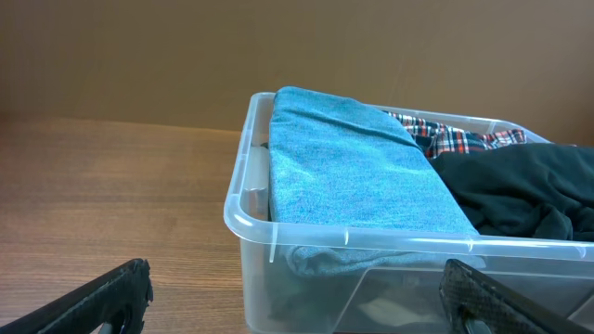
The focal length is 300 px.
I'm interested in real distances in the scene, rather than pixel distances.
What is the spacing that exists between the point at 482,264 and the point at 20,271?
38.8 cm

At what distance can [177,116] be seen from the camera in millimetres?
590

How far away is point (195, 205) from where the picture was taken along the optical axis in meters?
0.394

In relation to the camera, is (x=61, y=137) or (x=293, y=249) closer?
(x=293, y=249)

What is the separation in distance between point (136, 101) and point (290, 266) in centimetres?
51.5

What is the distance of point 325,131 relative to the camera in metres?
0.340

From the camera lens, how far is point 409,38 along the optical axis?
21.83 inches

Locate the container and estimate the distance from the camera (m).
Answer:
[243,215], 0.178 m

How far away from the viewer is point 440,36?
55.7cm

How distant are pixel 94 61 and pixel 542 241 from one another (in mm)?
659

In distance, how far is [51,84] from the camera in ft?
1.770

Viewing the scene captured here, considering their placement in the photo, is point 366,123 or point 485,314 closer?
point 485,314

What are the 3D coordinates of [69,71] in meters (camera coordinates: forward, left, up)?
(0.531, 0.407, 0.171)

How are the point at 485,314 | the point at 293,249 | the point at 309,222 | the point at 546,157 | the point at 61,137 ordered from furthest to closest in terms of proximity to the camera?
1. the point at 61,137
2. the point at 546,157
3. the point at 309,222
4. the point at 293,249
5. the point at 485,314

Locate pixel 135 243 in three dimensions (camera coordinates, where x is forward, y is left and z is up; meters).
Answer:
(0.324, 0.176, -0.082)

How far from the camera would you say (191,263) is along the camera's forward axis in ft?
1.022

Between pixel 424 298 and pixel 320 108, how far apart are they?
22.7 centimetres

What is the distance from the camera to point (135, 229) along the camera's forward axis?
34.2 centimetres
